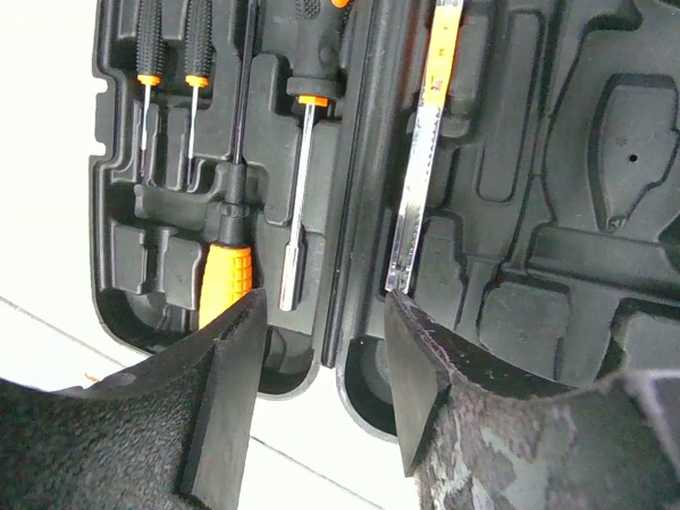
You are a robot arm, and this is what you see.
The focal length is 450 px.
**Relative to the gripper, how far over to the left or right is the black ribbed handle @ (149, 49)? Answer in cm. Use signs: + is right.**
-9.0

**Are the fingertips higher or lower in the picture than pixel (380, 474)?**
Higher

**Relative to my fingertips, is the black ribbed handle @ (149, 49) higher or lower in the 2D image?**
Higher

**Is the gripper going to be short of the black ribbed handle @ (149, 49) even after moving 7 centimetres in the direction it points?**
Yes

